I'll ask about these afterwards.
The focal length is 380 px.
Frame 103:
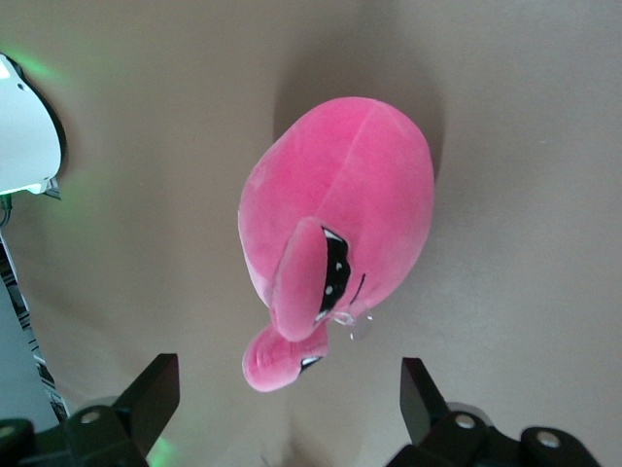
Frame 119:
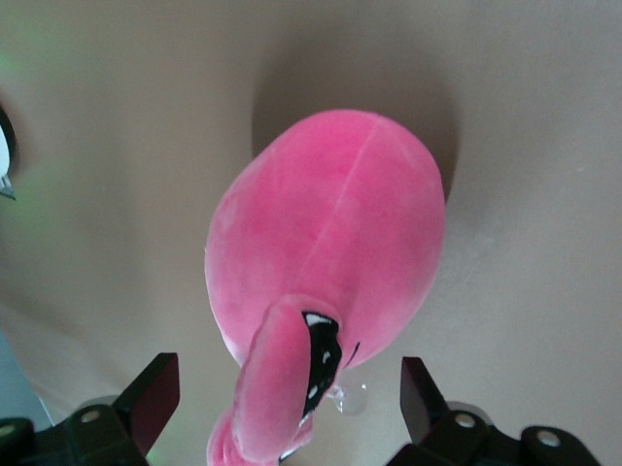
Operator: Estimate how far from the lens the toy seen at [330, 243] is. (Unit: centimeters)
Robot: 17.6 centimetres
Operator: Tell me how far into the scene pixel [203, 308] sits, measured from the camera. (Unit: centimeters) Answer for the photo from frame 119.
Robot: 43.8 centimetres
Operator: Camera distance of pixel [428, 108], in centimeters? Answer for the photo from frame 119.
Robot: 23.4 centimetres
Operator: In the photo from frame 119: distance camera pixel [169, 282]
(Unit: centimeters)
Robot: 44.0 centimetres
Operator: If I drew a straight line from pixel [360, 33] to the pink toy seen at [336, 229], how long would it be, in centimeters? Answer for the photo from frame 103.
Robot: 16.8 centimetres
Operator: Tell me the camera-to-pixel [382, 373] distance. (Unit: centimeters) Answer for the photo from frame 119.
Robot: 37.2 centimetres
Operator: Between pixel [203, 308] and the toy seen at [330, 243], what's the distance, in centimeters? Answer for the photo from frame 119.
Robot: 30.6 centimetres
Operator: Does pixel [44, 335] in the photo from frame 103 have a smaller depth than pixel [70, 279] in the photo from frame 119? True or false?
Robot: false
